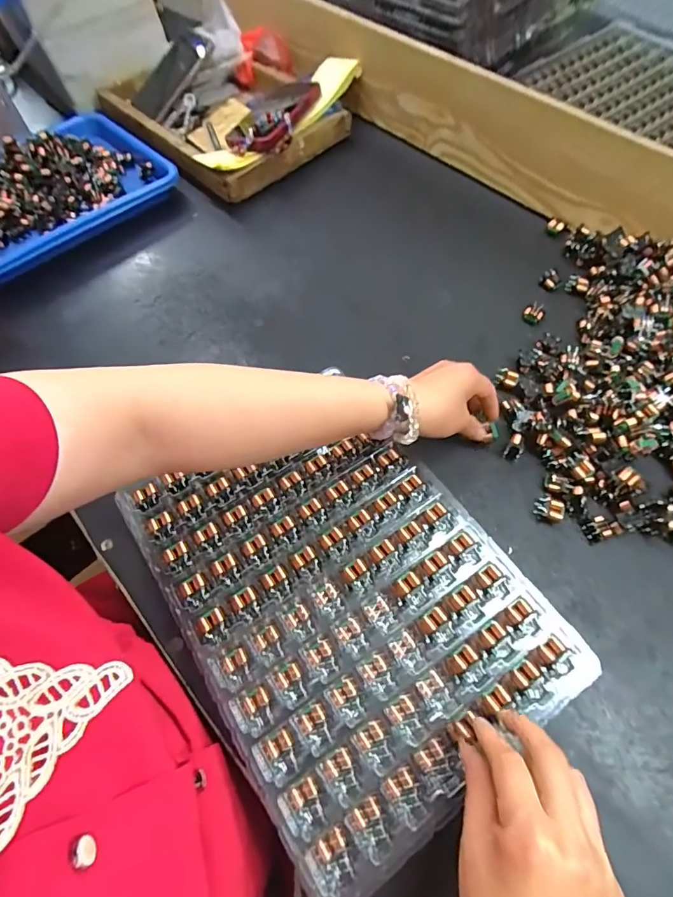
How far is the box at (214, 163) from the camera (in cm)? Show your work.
Edge pixels: (98, 107), (361, 68)
Actual span ≈ 41.8 cm
Apparent span = √((361 − 98)² + (107 − 68)²) = 266 px
Focal length ≈ 430 px
Distance from the camera = focal length × actual span / apparent span = 430 × 41.8 / 266 = 67.6 cm
